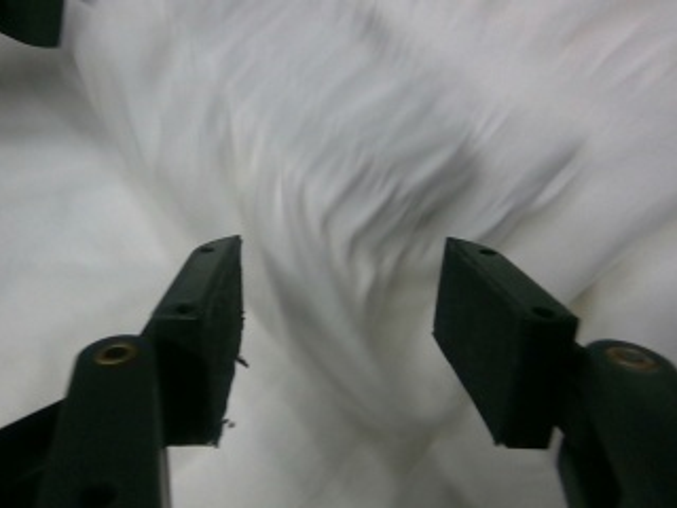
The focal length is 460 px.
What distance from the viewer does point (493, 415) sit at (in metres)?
0.082

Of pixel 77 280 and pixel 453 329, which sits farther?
pixel 77 280

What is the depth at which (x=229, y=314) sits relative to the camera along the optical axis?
93 mm

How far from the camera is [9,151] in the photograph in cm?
24.3

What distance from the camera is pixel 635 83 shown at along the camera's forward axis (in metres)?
0.209

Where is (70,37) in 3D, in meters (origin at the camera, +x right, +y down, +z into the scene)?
(-0.172, -0.140, 0.279)

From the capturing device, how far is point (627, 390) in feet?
0.214

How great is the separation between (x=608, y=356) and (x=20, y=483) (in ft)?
0.280

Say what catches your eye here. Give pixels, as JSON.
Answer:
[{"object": "rumpled cloth", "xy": [354, 191]}]

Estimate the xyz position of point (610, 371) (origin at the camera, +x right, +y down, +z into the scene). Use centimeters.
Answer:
(3.8, 1.7, 6.9)

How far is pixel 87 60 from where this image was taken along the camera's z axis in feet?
0.880

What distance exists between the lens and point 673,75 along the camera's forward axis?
20.8 centimetres

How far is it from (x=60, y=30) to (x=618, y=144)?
0.228 metres

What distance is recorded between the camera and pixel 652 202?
0.183 metres

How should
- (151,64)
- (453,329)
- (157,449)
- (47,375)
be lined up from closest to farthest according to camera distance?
(157,449)
(453,329)
(47,375)
(151,64)

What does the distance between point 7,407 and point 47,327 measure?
35mm

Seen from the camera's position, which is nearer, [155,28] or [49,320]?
[49,320]
